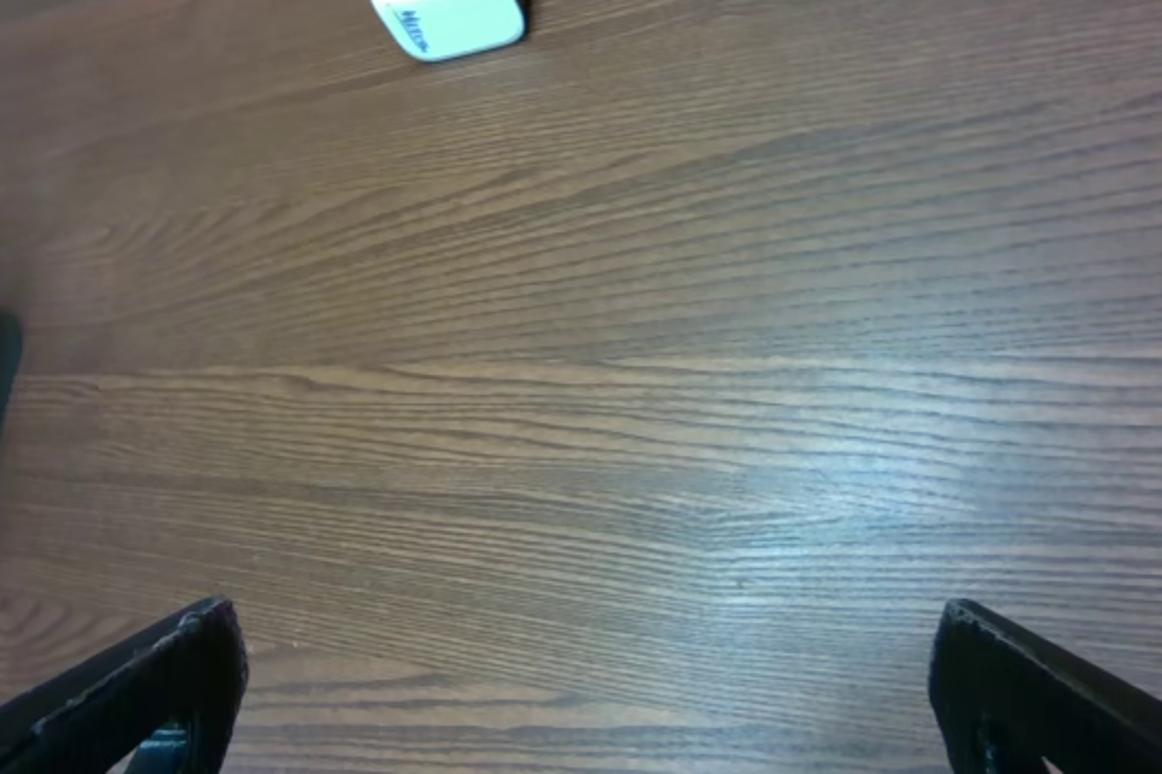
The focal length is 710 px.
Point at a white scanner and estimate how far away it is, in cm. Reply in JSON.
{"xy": [450, 20], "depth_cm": 43.7}
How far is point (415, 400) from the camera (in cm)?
41.0
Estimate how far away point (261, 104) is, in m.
0.533
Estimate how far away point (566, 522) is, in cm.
35.7
